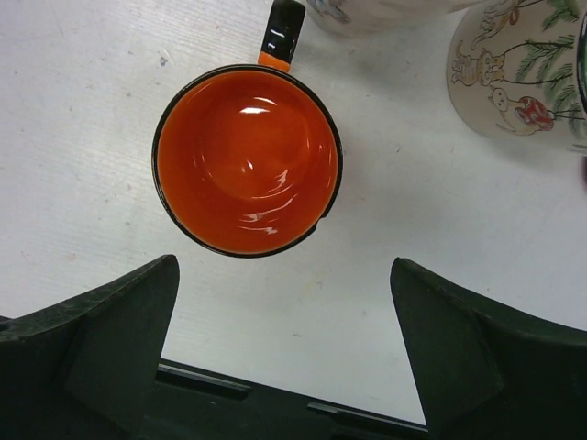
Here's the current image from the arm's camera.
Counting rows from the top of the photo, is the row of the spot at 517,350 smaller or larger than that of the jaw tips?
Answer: Larger.
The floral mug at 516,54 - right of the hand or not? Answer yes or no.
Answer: Yes.
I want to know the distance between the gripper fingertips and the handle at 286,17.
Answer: Around 108 mm.
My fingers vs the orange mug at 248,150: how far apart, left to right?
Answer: Left 26 mm.
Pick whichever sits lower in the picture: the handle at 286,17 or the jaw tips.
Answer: The jaw tips.
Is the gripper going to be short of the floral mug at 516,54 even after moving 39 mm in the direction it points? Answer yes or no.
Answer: Yes.
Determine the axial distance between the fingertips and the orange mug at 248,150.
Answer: Around 107 mm.
